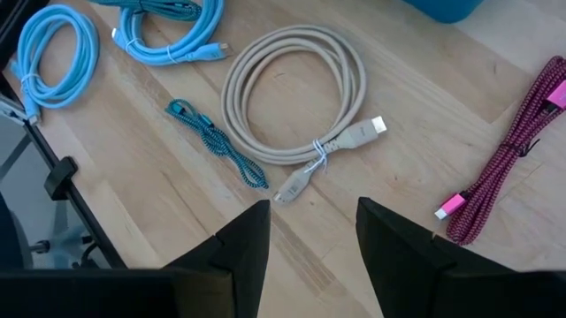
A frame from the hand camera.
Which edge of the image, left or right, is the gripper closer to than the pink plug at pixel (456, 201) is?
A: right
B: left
B

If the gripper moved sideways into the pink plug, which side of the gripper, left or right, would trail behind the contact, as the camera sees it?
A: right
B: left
B

